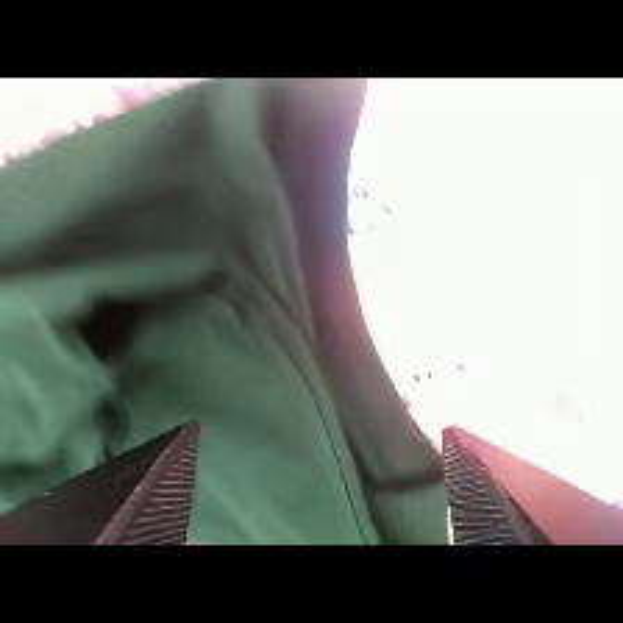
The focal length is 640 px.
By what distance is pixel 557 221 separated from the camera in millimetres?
209

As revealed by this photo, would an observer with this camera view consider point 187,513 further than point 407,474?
No

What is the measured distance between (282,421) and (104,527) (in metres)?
0.161

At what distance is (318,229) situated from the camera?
238mm

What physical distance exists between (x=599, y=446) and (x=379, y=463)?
0.079 m

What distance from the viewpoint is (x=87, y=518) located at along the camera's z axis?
10.7 centimetres

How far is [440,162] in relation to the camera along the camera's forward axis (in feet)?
0.712

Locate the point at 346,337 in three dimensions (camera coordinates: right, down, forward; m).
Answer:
(0.029, -0.003, 0.247)

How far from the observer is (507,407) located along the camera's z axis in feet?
0.762

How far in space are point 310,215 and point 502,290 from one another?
0.242 ft

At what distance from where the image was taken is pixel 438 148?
216mm

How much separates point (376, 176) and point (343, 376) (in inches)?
3.04

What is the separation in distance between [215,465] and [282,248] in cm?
10.4

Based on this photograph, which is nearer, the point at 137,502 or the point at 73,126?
the point at 137,502

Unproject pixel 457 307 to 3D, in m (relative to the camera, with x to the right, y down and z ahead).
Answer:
(0.067, -0.014, 0.229)

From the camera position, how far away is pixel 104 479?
0.406 feet

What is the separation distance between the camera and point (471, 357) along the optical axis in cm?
23.2

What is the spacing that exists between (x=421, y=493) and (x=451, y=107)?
0.475 ft

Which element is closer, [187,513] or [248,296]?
[187,513]

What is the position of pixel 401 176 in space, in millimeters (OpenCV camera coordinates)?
(46, -59, 223)

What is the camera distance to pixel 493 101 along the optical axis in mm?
206
